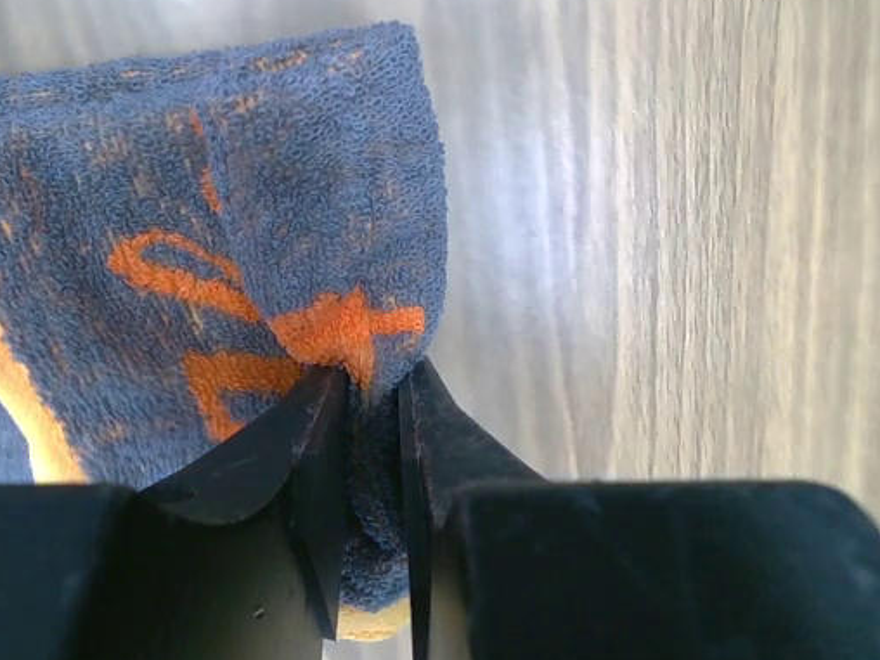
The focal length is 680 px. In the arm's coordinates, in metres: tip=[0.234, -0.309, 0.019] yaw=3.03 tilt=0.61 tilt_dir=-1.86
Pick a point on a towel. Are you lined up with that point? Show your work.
Towel: at (129, 245)
Spot straight below the gripper: (375, 362)
Error right in the image ≈ -0.049 m
Error up in the image ≈ 0.029 m
Image right, in the arm's axes = (cos(yaw), sin(yaw)) = (cos(3.03), sin(3.03)) = (-0.994, 0.111)
Image up, in the arm's axes = (-sin(yaw), cos(yaw)) = (-0.111, -0.994)
Move = error right * image right + error up * image up = -0.049 * (-0.994, 0.111) + 0.029 * (-0.111, -0.994) = (0.045, -0.034) m
Target = tip + move = (0.234, -0.309) + (0.045, -0.034) = (0.279, -0.343) m
Length of the move = sqrt(0.045^2 + (-0.034)^2) = 0.056 m
Lined up (within 0.02 m)? 0.056 >= 0.02, so no
